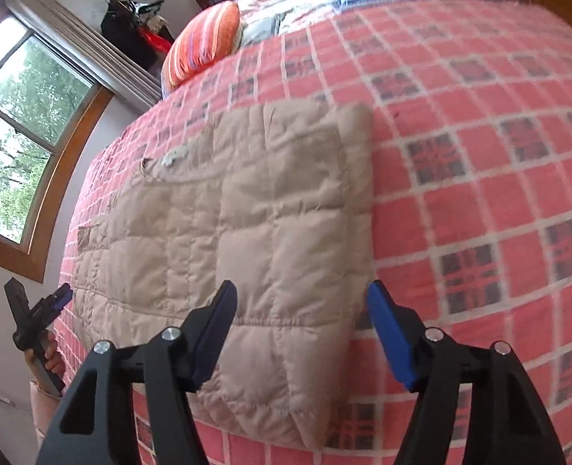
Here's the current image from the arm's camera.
Operator: Pixel (356, 15) or pixel (198, 23), which one's closer?
Robot: pixel (356, 15)
Operator: depth from camera for pixel (473, 133)
Use mm.
Robot: 150
Operator: Compute the norm of the vector from pixel (356, 15) to pixel (472, 367). Use mm.
Robot: 448
Operator: Work out how far pixel (473, 133) is from pixel (371, 274). Use mm.
Robot: 144
